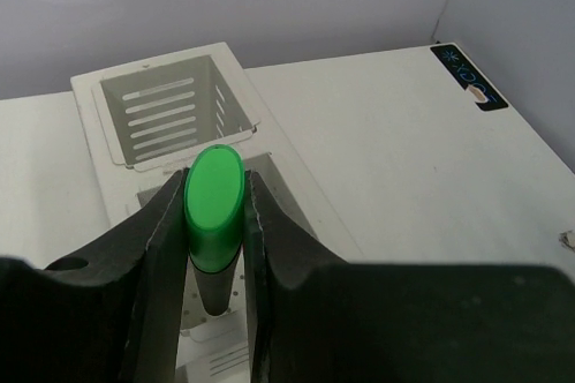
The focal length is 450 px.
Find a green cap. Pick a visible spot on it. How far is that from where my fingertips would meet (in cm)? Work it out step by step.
Where the fingertips would meet: pixel (217, 182), depth ≈ 14.9 cm
Green cap: pixel (214, 186), depth ≈ 12.2 cm
Ahead = object depth − fingertip depth = 12.2 − 14.9 = -2.7 cm
Right of the fingertips ≈ 0.0 cm
Down from the fingertips ≈ -0.2 cm
Straight-line distance = √(ahead² + right² + down²) = √((-2.7)² + 0.0² + (-0.2)²) = 2.7 cm
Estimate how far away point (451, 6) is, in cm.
54.4
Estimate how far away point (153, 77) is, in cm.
29.9
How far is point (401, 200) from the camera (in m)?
0.39
